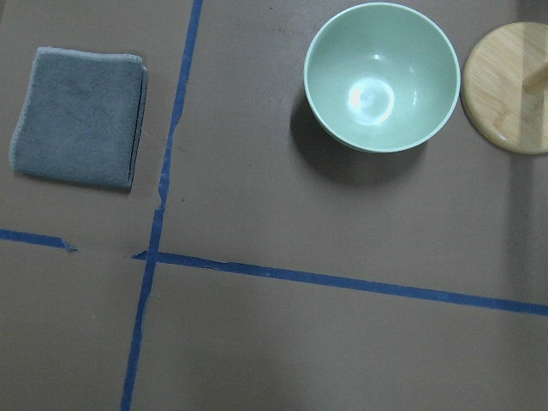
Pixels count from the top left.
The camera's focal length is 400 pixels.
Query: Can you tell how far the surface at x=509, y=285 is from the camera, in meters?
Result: Its depth is about 0.38 m.
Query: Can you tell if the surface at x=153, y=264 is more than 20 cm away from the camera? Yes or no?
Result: yes
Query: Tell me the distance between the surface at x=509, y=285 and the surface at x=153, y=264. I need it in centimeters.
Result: Close to 34 cm.
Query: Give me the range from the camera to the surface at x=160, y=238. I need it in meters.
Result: 0.38 m from the camera.
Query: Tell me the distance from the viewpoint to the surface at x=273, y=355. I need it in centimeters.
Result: I'd say 37 cm.
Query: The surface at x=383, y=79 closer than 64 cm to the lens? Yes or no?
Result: yes
